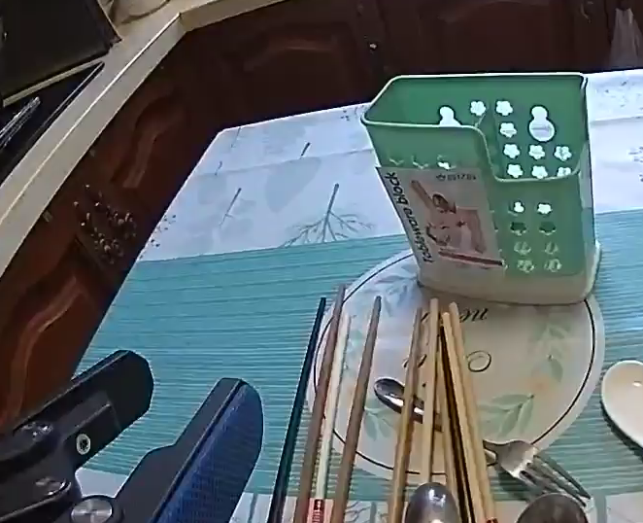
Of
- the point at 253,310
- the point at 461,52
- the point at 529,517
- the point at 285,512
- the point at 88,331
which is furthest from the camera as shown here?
the point at 461,52

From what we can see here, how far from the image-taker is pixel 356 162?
24.23 inches

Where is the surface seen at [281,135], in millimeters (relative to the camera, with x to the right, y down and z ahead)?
(-52, -152, 722)

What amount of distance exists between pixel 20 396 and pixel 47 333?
88 millimetres

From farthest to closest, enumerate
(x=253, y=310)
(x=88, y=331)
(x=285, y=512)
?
(x=88, y=331) > (x=253, y=310) > (x=285, y=512)

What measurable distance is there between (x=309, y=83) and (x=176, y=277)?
23.71 inches

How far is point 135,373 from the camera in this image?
0.543 feet

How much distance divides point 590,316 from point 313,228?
0.273 metres

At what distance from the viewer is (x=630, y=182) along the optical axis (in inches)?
17.72

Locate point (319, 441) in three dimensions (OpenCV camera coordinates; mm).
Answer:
(-5, 119, 388)

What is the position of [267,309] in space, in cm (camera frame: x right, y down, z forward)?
(-4.6, 4.0, 50.2)

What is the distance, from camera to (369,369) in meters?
0.416

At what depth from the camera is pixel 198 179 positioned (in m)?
0.717

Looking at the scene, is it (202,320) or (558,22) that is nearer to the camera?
(202,320)

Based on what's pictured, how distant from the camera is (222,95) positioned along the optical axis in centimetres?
112.9

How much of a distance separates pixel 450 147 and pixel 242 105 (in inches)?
33.95

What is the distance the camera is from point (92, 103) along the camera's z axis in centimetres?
79.3

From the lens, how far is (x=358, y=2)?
0.947 m

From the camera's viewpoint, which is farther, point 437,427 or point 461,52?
point 461,52

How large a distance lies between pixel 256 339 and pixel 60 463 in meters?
0.365

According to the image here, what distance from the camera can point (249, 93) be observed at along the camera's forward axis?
111.3 cm

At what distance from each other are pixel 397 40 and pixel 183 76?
39.4cm

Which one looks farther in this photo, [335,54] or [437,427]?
[335,54]
